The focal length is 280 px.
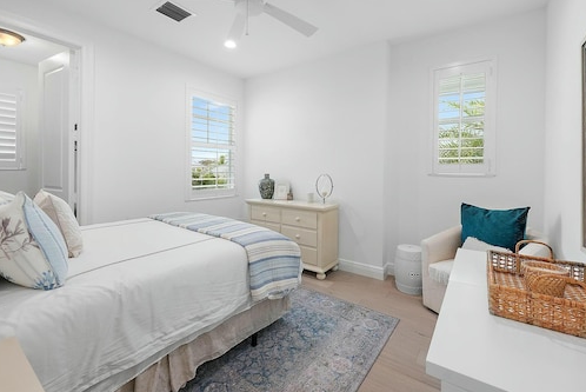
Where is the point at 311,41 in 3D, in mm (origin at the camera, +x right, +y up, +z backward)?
(206, 1729, -3021)

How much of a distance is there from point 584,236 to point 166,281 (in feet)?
6.51

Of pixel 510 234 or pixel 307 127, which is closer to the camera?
pixel 510 234

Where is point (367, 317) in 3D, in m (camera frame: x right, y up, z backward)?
(0.61, -0.97, -2.38)

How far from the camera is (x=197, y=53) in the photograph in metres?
3.34

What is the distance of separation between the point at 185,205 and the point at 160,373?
93.8 inches

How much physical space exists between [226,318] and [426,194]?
2351 mm

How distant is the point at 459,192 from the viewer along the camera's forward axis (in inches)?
111

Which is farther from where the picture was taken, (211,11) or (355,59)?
(355,59)

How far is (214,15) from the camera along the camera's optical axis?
2.47 m

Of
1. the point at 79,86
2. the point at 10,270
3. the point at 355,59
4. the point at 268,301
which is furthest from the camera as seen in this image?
the point at 355,59

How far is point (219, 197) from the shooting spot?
406 centimetres

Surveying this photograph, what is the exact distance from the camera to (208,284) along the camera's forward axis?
1.58 metres

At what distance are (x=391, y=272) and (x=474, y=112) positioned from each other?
6.27 feet

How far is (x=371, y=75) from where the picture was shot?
3.08 metres

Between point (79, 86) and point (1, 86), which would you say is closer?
point (79, 86)

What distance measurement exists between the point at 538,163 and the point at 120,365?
3.29 metres

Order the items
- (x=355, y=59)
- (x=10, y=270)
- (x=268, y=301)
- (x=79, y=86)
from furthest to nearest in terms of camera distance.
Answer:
(x=355, y=59)
(x=79, y=86)
(x=268, y=301)
(x=10, y=270)

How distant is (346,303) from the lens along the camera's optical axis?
8.57 ft

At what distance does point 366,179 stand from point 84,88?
299 centimetres

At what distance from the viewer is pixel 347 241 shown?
11.2ft

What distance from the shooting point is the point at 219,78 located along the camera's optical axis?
12.7 feet

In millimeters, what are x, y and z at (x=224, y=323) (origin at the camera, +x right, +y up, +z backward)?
(-412, -755, -1775)
